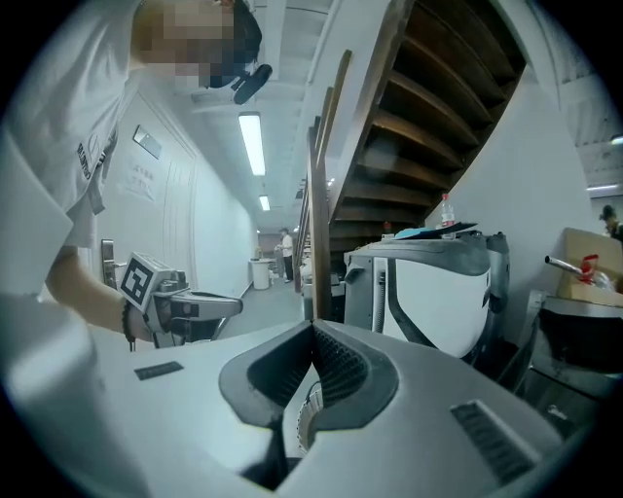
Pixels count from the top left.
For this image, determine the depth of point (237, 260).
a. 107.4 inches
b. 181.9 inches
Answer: a
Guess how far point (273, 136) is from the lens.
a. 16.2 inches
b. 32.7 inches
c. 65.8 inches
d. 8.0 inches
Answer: c
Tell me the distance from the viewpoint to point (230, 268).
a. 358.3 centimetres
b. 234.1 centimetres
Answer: b
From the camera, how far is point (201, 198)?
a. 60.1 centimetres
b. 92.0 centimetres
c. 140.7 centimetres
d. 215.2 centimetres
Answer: c
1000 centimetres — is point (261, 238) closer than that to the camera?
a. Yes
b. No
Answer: a
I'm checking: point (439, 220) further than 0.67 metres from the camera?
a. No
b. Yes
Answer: b
